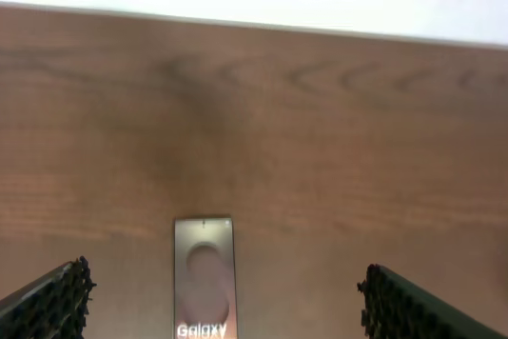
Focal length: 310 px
- If we only count the gripper's forward direction, how far is the phone at pixel (205, 263) from the fingertips? Measure in centimeters. Digits only.
= 22.8
- Find the left/right offset of the phone at pixel (205, 263) relative to the tips of the gripper. Measure in centimeters. Digits only. Positive means left.
= 3.5
